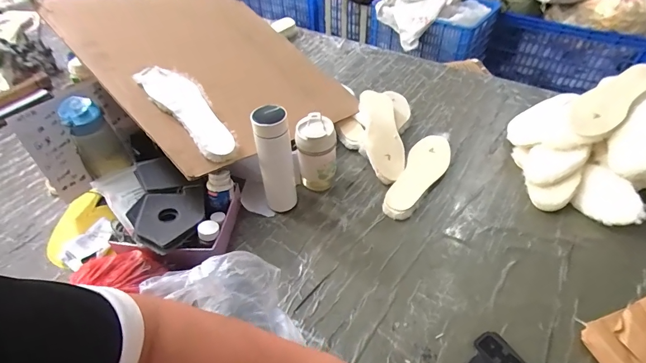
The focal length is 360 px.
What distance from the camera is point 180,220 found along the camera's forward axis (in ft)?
2.141

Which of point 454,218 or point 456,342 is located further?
point 454,218

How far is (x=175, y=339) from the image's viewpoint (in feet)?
1.107

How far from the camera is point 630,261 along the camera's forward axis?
24.85 inches

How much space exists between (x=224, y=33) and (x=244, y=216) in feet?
1.671

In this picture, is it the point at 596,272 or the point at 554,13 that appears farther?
the point at 554,13

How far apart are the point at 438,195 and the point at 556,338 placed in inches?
12.71

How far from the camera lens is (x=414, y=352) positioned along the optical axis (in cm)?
55.5

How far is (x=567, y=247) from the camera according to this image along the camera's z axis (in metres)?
0.668

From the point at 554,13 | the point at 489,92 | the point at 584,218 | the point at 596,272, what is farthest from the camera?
the point at 554,13

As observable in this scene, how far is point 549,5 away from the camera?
178.5 centimetres

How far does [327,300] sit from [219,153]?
0.325 meters

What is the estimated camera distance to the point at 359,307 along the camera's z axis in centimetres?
60.9

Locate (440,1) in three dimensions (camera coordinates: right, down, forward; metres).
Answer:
(0.584, -0.896, 1.787)

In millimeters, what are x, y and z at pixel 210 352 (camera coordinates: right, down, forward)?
(-108, 164, 343)

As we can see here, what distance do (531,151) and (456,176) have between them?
164 millimetres

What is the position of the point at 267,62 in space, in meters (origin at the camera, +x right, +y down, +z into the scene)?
(-0.170, -0.363, 1.098)

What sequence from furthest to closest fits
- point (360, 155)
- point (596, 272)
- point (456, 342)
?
point (360, 155) → point (596, 272) → point (456, 342)

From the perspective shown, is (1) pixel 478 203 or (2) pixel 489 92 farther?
(2) pixel 489 92

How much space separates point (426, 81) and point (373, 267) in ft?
2.141

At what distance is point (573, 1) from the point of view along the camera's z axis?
171.9cm

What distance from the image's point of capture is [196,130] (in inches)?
25.94

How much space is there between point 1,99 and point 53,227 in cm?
46.9
